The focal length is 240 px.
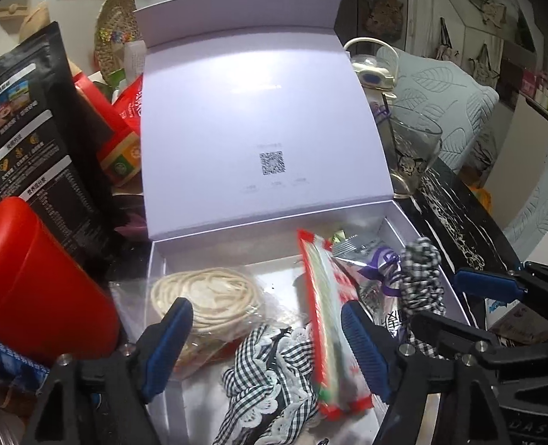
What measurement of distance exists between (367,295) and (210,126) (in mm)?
184

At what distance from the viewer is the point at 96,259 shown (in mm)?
202

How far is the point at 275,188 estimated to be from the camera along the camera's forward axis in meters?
0.19

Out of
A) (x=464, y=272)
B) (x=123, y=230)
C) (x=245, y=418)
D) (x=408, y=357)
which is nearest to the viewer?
(x=408, y=357)

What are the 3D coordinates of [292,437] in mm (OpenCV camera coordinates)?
(11, 107, 82)

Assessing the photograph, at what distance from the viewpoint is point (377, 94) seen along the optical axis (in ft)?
0.97

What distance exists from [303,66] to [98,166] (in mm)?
225

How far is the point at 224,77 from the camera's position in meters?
0.19

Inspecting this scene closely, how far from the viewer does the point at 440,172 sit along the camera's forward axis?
353 mm

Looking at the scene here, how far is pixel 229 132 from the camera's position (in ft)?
0.62

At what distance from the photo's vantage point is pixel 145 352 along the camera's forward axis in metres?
0.07

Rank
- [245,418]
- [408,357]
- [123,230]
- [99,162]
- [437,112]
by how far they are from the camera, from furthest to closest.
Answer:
[437,112], [123,230], [99,162], [245,418], [408,357]

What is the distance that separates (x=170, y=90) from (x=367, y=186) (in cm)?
20.5

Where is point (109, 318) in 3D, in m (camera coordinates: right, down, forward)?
(-0.147, 0.084, 0.161)

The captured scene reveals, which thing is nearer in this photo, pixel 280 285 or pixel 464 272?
pixel 464 272

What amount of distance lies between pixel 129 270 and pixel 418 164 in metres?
0.36

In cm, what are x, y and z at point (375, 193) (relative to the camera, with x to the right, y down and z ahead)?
(9.3, -2.7, 20.2)

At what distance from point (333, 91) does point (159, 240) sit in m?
0.21

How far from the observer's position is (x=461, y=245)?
237 mm

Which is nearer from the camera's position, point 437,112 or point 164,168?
point 164,168

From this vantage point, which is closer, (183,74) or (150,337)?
(150,337)

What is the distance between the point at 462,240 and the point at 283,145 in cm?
26.2

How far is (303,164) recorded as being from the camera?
0.639 feet
